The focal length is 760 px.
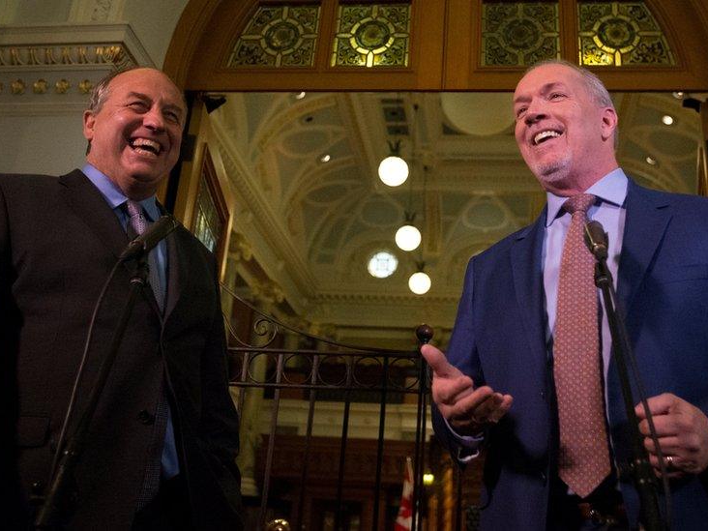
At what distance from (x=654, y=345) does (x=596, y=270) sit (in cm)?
32

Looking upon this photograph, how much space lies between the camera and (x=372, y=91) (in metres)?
4.72

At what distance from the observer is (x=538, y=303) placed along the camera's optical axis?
71.4 inches

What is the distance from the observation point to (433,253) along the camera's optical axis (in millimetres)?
17767

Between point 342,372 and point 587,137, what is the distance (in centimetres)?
1293

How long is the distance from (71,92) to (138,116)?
7.37 ft

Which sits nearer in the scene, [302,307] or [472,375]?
[472,375]

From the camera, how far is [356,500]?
1158 cm

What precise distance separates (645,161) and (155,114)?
1114 cm

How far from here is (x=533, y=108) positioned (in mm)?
2116

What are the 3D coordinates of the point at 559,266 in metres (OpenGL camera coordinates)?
(0.52, 0.00, -1.88)

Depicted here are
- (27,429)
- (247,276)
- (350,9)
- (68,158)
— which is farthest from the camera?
(247,276)

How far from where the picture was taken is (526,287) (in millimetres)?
1869

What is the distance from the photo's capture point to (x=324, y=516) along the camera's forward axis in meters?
12.3

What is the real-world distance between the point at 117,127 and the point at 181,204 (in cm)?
237

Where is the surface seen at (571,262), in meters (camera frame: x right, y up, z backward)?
(0.52, 0.01, -1.80)

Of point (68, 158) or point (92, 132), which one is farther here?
point (68, 158)

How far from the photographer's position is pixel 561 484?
5.23 ft

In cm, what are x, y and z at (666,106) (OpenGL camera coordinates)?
(422, 214, -1006)

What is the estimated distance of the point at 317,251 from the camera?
59.4ft

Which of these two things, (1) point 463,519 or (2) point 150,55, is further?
(1) point 463,519

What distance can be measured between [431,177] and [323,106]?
13.9ft

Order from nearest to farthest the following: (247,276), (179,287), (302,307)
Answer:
(179,287) < (247,276) < (302,307)
